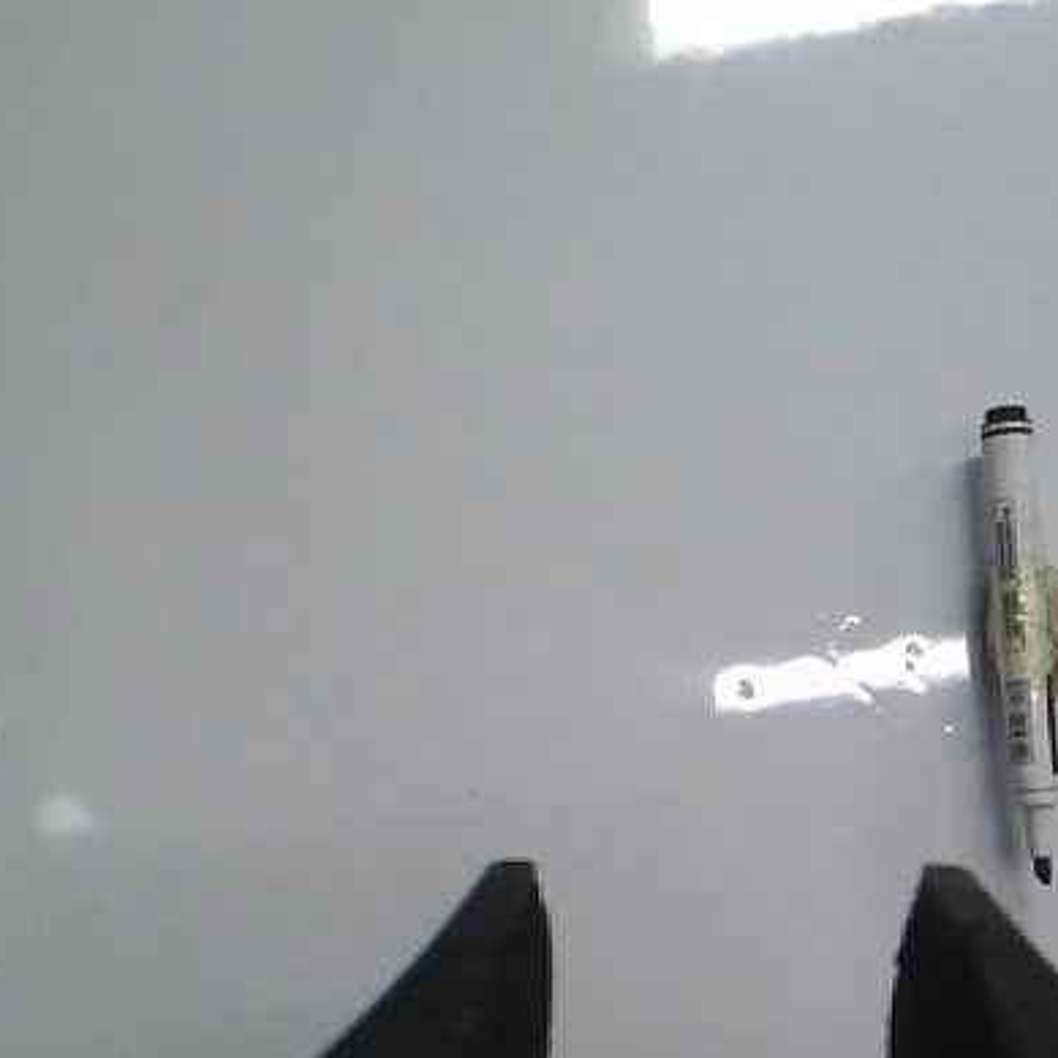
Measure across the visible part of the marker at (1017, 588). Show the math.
True size ~ 14.0 cm
Endpoints: (1005, 406), (1037, 878)
Apparent size = sqrt((1037 - 1005)**2 + (878 - 406)**2) = 473 px
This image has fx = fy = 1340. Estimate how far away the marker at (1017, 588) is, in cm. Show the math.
Distance = focal length * true size / apparent size = 1340 * 14.0 / 473 = 39.7 cm
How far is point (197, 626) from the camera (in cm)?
39.2
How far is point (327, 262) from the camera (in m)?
0.41
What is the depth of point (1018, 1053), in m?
0.08
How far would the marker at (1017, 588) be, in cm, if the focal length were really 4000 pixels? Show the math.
Distance = focal length * true size / apparent size = 4000 * 14.0 / 473 = 118.4 cm
